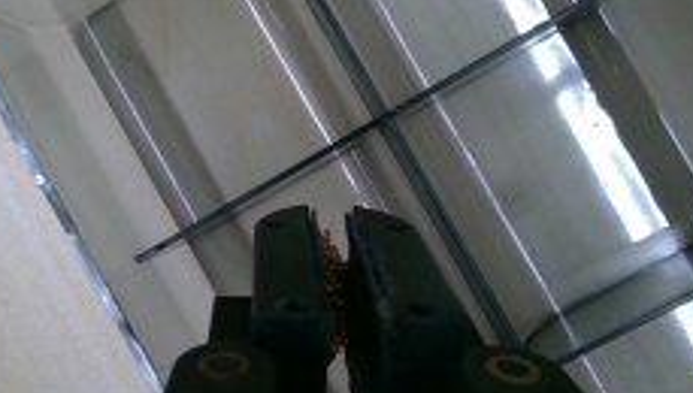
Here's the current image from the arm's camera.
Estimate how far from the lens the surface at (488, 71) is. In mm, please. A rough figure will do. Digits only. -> 156
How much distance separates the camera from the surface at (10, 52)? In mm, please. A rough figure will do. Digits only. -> 132
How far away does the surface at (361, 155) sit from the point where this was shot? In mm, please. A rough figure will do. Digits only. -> 157
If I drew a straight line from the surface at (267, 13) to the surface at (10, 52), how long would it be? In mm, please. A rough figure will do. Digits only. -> 59
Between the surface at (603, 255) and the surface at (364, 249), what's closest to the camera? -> surface at (364, 249)
